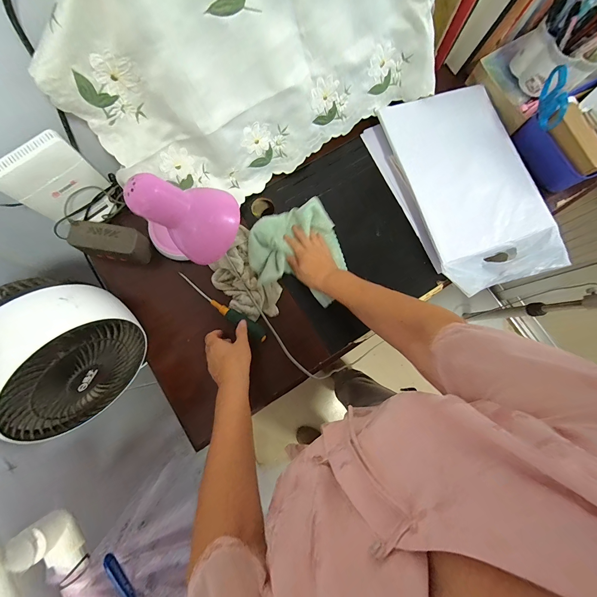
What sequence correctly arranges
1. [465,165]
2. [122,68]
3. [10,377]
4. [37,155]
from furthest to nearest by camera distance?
[465,165], [37,155], [122,68], [10,377]

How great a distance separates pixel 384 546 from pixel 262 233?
1.645 feet

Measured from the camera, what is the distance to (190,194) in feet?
1.222

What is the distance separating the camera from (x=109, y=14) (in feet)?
1.205

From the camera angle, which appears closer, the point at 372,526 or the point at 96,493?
the point at 372,526

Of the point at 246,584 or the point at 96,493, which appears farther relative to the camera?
the point at 96,493

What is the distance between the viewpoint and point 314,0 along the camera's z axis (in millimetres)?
471

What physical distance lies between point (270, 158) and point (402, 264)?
0.373 metres

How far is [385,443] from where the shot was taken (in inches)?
10.08

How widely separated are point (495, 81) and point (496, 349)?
703mm

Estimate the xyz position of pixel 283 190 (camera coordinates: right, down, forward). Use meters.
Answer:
(-0.035, -0.249, 0.660)

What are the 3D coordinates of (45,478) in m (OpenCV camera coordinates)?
(-0.418, 0.298, 0.474)

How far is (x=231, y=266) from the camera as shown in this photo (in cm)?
57.7

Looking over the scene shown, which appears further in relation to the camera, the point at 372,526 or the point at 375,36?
the point at 375,36

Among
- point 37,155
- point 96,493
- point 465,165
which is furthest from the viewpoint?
point 465,165

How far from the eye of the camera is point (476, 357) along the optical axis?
0.293 m

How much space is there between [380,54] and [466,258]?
44.6 cm

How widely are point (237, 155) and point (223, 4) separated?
208 mm

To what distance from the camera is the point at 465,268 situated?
0.609 metres

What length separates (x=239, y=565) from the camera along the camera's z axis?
251 mm

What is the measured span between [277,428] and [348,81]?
1249 mm

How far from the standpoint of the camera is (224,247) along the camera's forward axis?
16.41 inches

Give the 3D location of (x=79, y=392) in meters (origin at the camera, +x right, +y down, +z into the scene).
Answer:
(-0.346, 0.148, 0.454)
